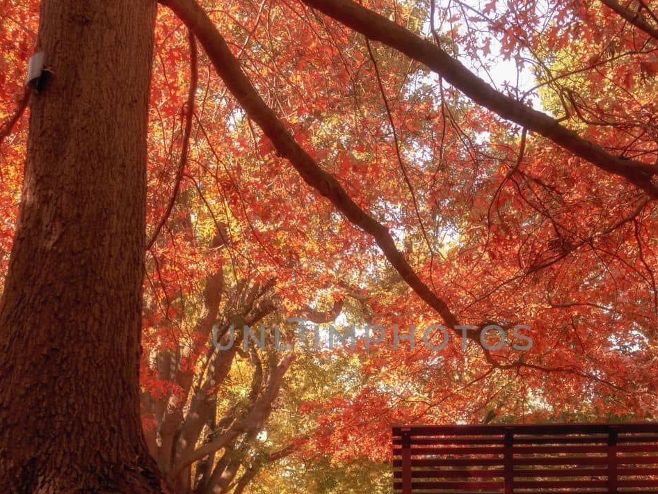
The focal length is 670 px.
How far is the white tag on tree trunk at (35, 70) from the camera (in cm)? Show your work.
Edge pixels: (38, 51), (34, 86)
Physical size ~ 16.8 cm
Size in pixels = sqrt((38 - 34)**2 + (86 - 51)**2) = 35 px
Depth = focal length * physical size / size in pixels = 670 * 16.8 / 35 = 321.6 cm
